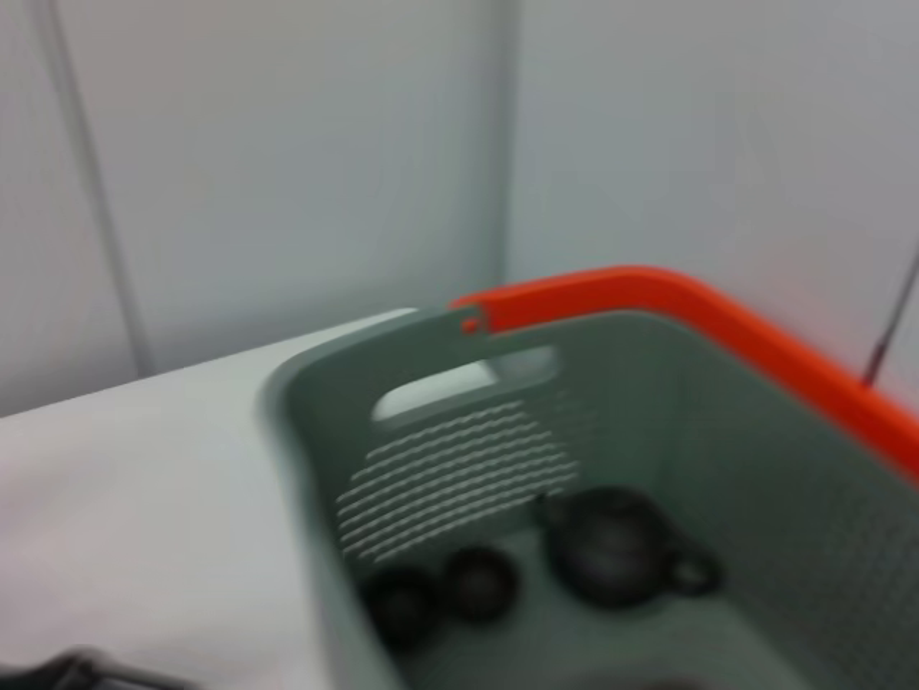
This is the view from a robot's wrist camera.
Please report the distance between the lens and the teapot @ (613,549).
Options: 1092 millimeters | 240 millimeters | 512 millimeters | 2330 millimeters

512 millimeters

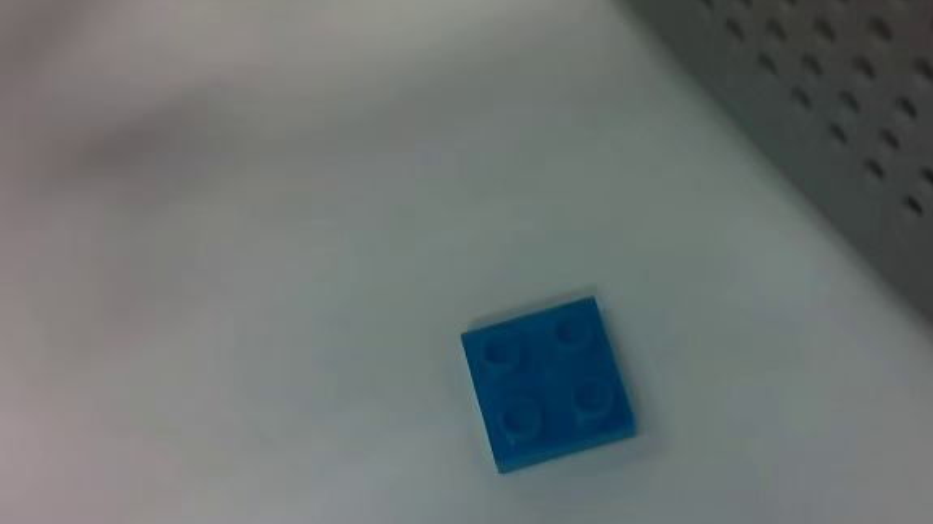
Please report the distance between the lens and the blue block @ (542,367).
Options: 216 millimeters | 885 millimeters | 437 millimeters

216 millimeters

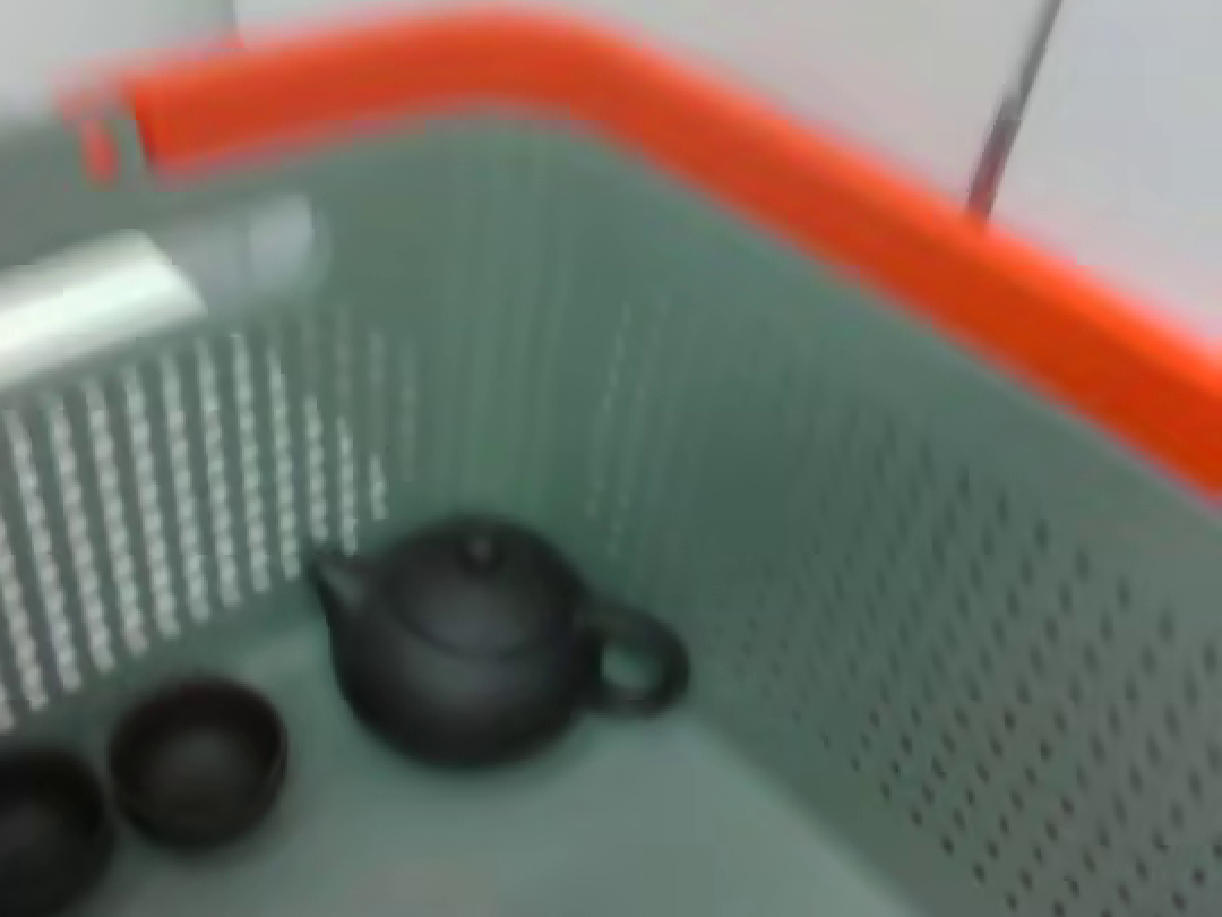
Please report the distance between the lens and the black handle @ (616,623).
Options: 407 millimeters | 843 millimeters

407 millimeters

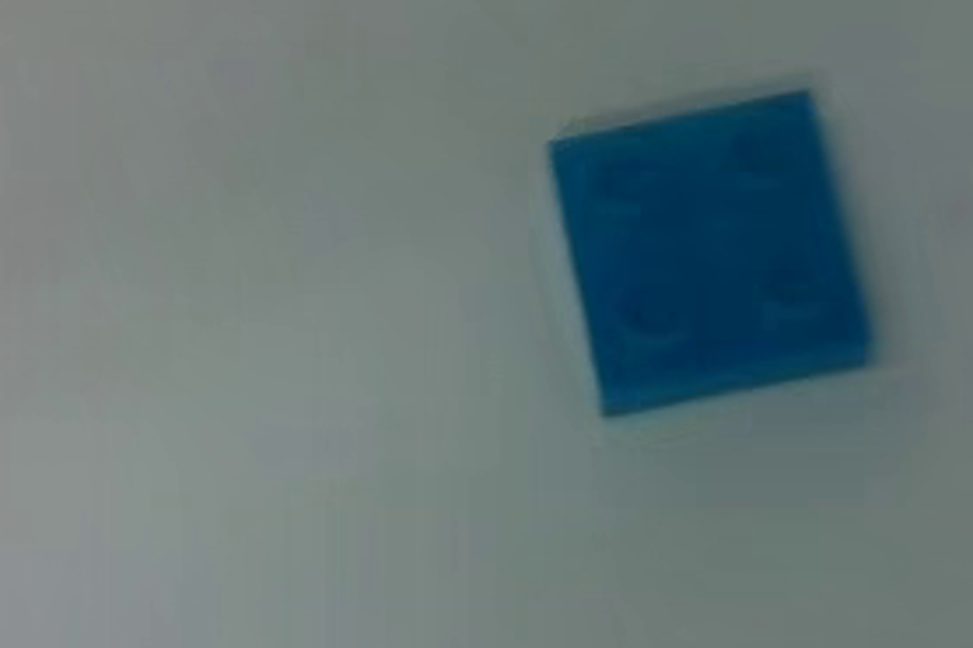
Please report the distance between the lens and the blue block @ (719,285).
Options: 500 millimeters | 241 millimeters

241 millimeters

